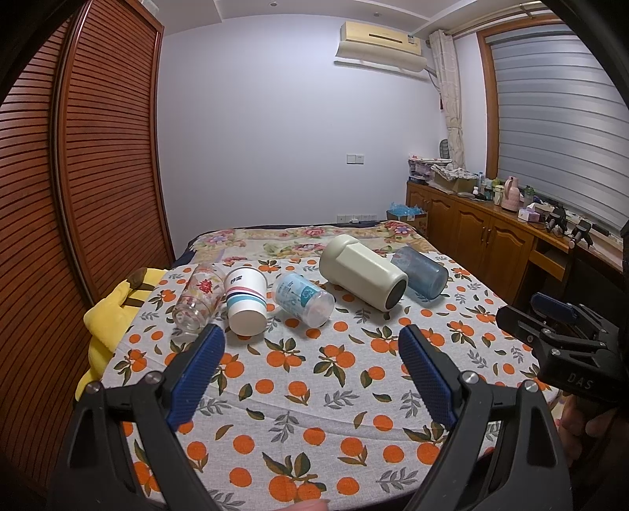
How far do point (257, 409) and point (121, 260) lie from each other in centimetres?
89.2

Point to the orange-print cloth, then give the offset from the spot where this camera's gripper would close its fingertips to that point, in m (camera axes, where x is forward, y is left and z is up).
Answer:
(299, 377), offset (0.122, 0.015, -0.099)

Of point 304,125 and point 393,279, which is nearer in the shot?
point 393,279

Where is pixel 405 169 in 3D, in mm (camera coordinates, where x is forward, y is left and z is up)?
(2255, -960, 952)

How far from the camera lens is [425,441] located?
0.548ft

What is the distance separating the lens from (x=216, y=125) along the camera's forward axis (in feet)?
5.90

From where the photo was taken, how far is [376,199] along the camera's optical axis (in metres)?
2.36

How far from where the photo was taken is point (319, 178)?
218.5 cm

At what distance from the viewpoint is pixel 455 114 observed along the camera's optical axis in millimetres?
1674

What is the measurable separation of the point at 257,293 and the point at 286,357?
3.75 inches

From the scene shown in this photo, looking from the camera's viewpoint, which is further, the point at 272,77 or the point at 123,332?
the point at 272,77

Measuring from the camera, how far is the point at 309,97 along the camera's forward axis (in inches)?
71.88

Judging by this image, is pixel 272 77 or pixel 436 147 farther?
pixel 436 147

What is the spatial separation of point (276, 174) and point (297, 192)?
258 millimetres

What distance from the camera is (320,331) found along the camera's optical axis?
327mm

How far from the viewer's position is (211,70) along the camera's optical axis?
153.6 centimetres

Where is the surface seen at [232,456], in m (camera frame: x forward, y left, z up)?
(0.157, 0.073, -0.178)

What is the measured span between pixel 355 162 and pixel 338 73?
92.1 centimetres
